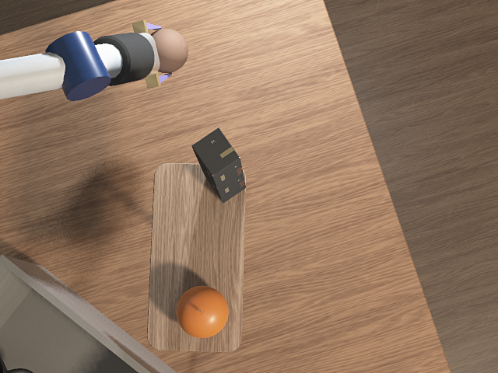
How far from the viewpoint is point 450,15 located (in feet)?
7.44

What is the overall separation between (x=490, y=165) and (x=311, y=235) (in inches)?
36.09

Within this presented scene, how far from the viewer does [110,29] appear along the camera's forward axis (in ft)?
4.97

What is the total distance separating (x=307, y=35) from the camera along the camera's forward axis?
150.3cm

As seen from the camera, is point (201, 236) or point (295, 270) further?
point (295, 270)

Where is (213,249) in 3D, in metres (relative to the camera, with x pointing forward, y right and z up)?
(1.180, -0.048, -0.085)

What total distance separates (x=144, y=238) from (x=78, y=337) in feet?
0.64

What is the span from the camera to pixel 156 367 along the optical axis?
50.78 inches

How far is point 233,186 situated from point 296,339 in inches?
15.79

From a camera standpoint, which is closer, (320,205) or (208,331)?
(208,331)

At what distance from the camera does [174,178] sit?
119.8 cm

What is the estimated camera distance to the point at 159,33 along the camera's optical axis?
129.3 cm

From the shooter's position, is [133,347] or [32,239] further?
[32,239]

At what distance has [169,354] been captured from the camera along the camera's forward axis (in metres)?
1.42

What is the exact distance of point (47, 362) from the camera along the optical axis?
142.0cm

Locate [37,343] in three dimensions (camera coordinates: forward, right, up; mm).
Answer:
(1426, -345, -256)

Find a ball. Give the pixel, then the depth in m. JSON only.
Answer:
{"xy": [170, 50], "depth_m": 1.285}

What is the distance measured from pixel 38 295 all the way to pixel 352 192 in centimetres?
54.8
